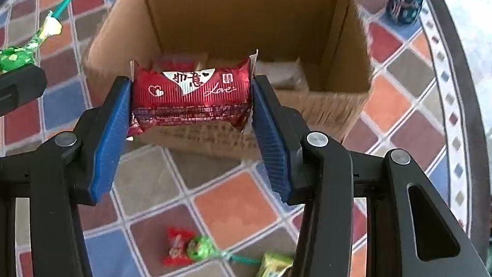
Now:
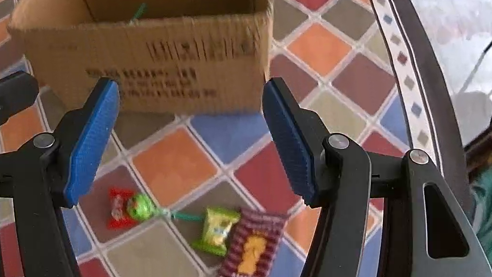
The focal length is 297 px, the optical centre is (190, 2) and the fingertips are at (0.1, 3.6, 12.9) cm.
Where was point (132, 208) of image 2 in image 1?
[193, 250]
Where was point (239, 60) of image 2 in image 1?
[328, 127]
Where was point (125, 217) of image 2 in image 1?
[182, 256]
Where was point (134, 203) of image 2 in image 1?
[196, 246]
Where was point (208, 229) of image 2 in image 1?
[263, 273]
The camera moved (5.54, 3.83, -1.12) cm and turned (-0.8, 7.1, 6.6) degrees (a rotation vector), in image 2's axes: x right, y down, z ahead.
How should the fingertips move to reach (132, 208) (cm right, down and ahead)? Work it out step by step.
In image 1: (193, 250)
Lens distortion: too large to triangulate
Depth ≈ 21.4 cm
Right of the camera ≈ -5.2 cm
Down from the camera ≈ 18.3 cm
Offset = (right, down, depth) − fingertips = (-5.2, 18.3, 21.4) − (0.1, 3.6, 12.9) = (-5.3, 14.7, 8.5) cm
Between the fingers? no
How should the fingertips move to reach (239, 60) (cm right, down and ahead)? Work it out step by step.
In image 1: (328, 127)
Lens distortion: too large to triangulate
Depth ≈ 22.8 cm
Right of the camera = (x − centre x) × depth ÷ focal length = (239 − 190) × 22.8 ÷ 297 = 3.8 cm
Down from the camera = (y − centre y) × depth ÷ focal length = (60 − 2) × 22.8 ÷ 297 = 4.5 cm
Offset = (right, down, depth) − fingertips = (3.8, 4.5, 22.8) − (0.1, 3.6, 12.9) = (3.7, 0.9, 9.9) cm
Between the fingers? no
